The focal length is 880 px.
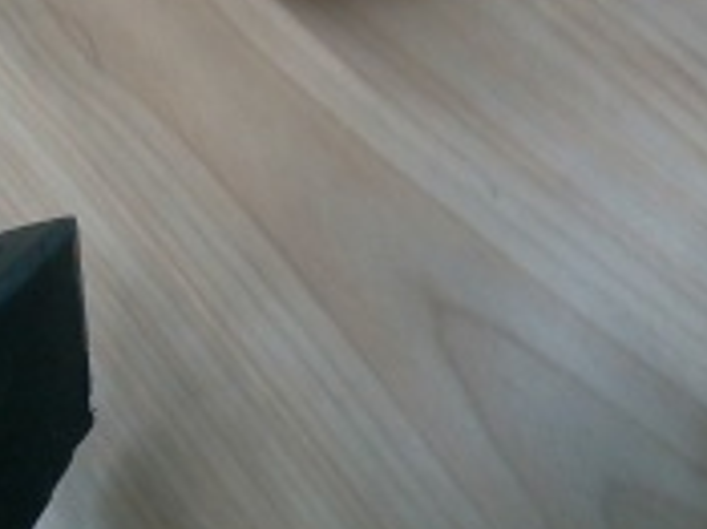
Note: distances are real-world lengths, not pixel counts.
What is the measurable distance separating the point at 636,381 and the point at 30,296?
0.242ft

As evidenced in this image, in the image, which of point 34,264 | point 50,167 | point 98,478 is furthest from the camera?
point 50,167

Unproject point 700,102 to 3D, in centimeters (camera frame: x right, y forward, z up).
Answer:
(5.3, 13.3, 2.5)

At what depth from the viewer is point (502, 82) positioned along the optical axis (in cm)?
13.6

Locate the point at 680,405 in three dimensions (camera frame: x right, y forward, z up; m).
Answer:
(0.041, 0.110, -0.018)

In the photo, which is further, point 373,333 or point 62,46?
point 62,46

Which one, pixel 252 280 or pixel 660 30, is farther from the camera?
pixel 660 30

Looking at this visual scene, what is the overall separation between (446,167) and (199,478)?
5.6cm

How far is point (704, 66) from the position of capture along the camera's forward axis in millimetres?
137

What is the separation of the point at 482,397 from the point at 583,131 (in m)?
0.04

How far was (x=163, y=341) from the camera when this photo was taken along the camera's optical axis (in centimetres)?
11.6

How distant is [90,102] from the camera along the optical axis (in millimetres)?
135

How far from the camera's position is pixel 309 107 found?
134 mm

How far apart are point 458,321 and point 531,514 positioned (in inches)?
1.03

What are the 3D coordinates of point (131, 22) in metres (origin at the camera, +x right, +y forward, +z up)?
(-0.037, 0.143, 0.040)

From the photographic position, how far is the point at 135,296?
119 millimetres

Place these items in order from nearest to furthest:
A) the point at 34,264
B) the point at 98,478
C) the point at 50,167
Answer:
the point at 34,264
the point at 98,478
the point at 50,167

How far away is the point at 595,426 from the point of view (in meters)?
0.11

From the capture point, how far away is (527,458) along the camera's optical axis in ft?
0.35

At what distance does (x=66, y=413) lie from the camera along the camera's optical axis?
0.280ft

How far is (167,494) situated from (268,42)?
0.07 metres

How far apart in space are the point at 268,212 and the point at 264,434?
0.03 metres
